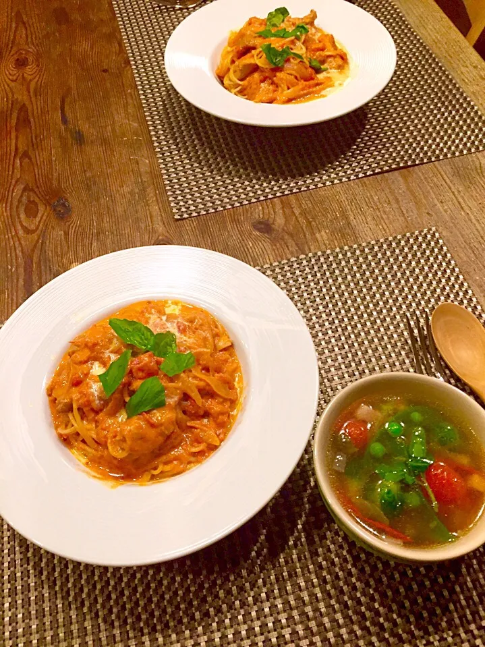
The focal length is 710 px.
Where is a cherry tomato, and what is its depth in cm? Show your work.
Pixel: (445, 484)
Opposite edges: (430, 465), (459, 501)
Span in pixels = √((459 − 430)² + (501 − 465)²) = 46 px
Physical span ≈ 3.2 cm
Depth = focal length × physical span / span in pixels = 710 × 3.2 / 46 = 49.4 cm
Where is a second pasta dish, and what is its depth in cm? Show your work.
Pixel: (147, 391)
Opposite edges: (63, 442), (231, 340)
Span in pixels = √((231 − 63)² + (442 − 340)²) = 197 px
Physical span ≈ 15.3 cm
Depth = focal length × physical span / span in pixels = 710 × 15.3 / 197 = 55.1 cm
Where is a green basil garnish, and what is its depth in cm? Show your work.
Pixel: (284, 32)
Opposite edges: (256, 34), (307, 30)
Span in pixels = √((307 − 256)² + (34 − 30)²) = 51 px
Physical span ≈ 5.9 cm
Depth = focal length × physical span / span in pixels = 710 × 5.9 / 51 = 82.1 cm
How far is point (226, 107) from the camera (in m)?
0.76
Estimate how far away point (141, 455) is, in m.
0.54
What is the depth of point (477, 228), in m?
0.71
